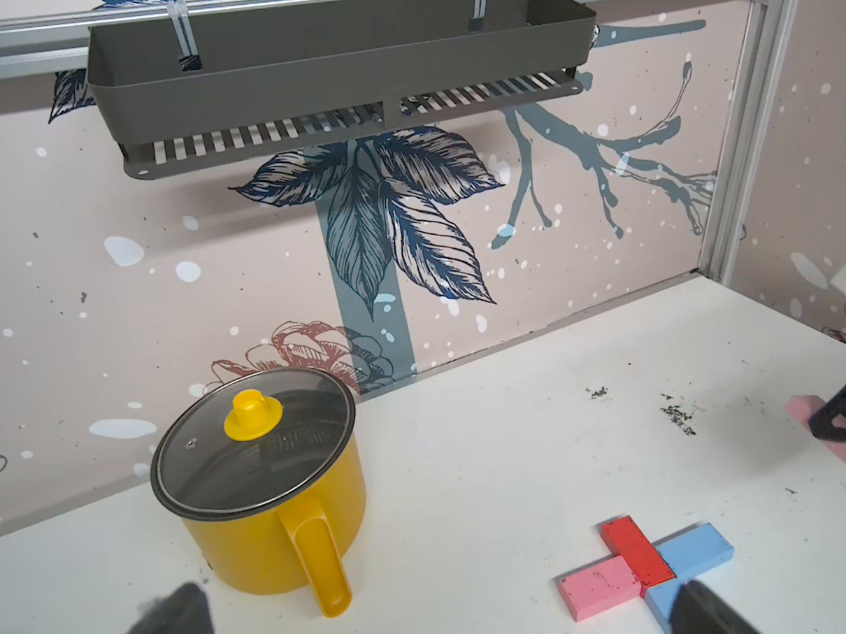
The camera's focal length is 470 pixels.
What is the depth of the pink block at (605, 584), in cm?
39.9
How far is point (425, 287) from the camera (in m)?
0.65
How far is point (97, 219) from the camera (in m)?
0.46
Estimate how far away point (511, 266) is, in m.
0.69
